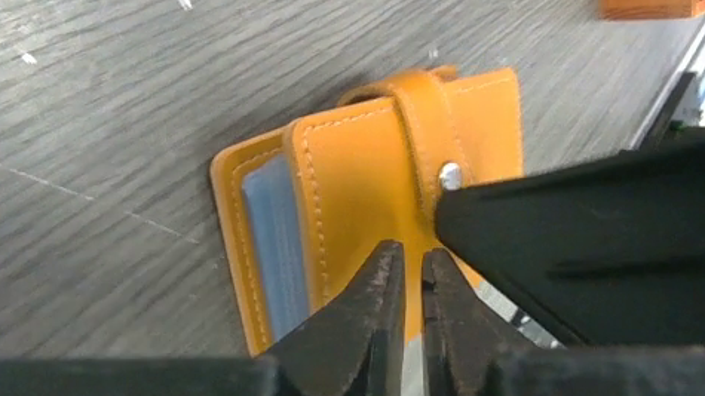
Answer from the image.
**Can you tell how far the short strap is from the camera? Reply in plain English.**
I'd estimate 16.9 centimetres.

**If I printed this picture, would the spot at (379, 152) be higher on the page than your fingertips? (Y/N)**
Y.

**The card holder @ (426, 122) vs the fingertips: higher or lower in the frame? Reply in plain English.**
The card holder @ (426, 122) is higher in the frame.

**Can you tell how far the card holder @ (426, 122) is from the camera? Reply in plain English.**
I'd estimate 16.8 centimetres.

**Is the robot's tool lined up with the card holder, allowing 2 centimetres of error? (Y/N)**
Y

